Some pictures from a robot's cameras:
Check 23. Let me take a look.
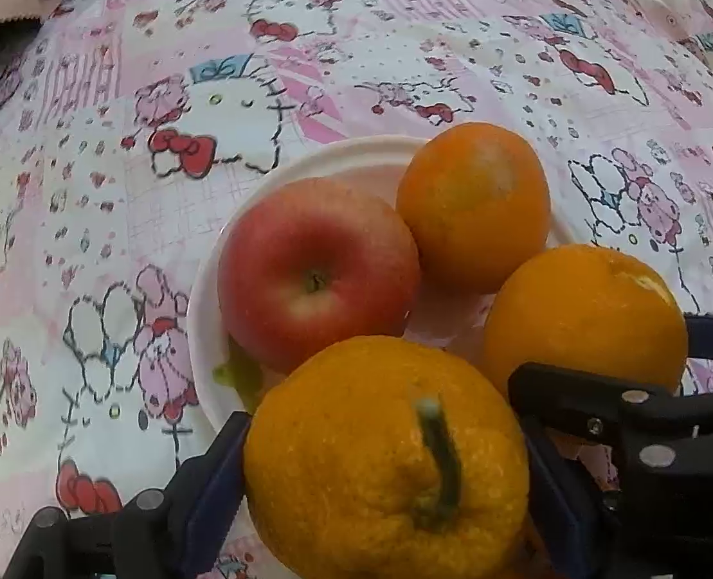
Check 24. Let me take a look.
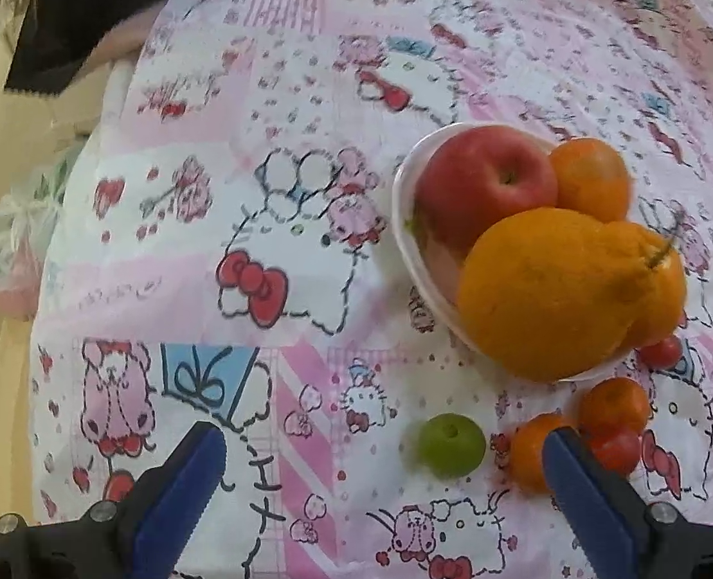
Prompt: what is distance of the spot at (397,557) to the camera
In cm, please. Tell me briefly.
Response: Depth: 16.7 cm.

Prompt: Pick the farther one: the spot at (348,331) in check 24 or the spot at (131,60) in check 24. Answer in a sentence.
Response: The spot at (131,60) in check 24 is the more distant one.

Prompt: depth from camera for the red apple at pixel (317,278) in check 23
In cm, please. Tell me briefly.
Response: Estimated at 13.1 cm.

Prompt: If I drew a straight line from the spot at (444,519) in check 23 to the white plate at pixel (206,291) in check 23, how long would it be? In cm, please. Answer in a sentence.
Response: That's roughly 14.4 cm.

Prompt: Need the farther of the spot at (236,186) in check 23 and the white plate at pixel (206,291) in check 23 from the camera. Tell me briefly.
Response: The spot at (236,186) in check 23.

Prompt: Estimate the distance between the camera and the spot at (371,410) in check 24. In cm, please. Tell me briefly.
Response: Roughly 19.8 cm.

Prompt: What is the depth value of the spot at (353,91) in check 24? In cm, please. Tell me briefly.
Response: About 30.0 cm from the camera.

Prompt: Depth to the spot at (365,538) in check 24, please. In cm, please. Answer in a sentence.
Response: I'd say 17.1 cm.

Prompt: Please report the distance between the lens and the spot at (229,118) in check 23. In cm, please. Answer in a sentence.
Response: It's 23.9 cm away.

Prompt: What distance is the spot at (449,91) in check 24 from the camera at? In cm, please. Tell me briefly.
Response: 31.8 cm from the camera.

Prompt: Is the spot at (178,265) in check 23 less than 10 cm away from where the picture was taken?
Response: no

